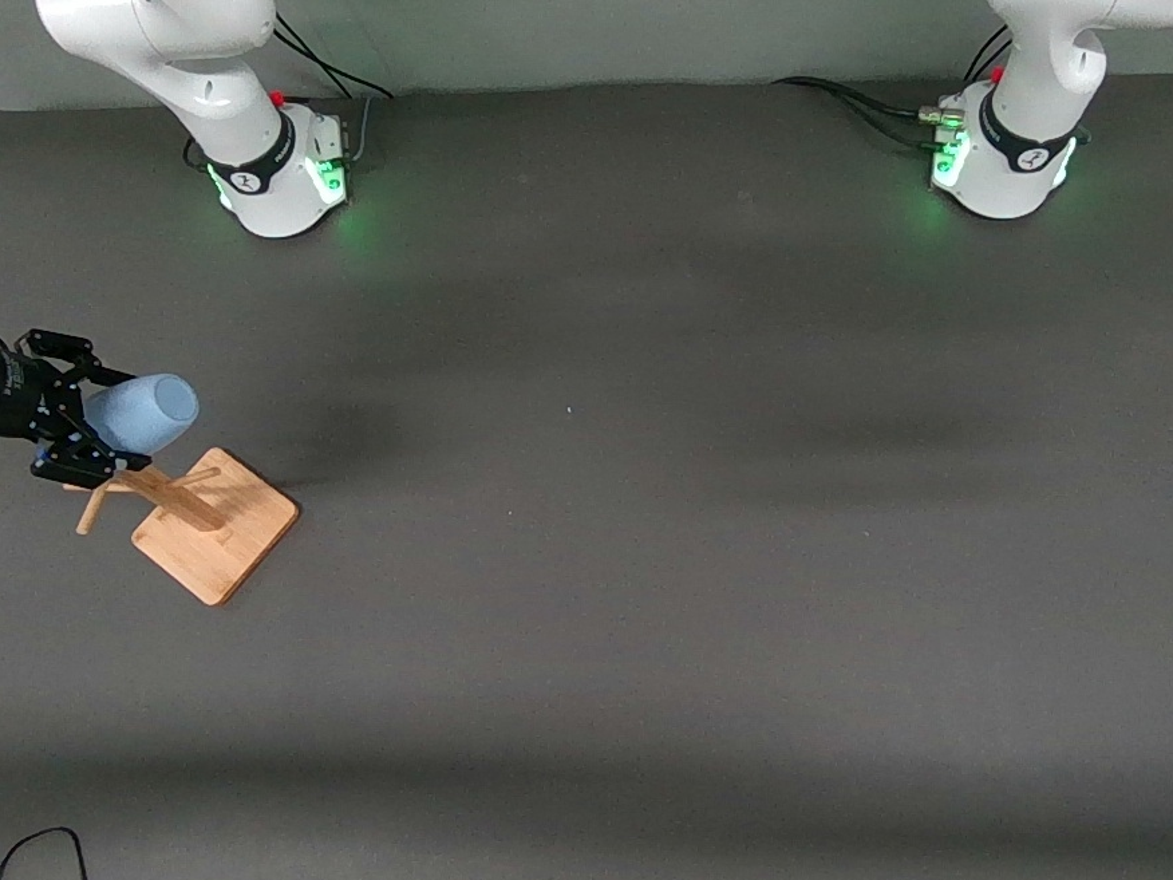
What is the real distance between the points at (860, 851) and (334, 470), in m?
0.780
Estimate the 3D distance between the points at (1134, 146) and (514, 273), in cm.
91.1
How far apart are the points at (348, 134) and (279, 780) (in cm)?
92.1
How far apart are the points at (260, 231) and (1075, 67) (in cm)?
107.4
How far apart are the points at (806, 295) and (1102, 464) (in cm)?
43.1
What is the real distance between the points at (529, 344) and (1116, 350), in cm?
77.6
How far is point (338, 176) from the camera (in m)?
1.282
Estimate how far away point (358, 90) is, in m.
1.353
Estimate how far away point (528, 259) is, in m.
1.230
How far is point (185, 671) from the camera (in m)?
1.047
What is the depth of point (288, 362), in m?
1.195
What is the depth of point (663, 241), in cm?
122.2
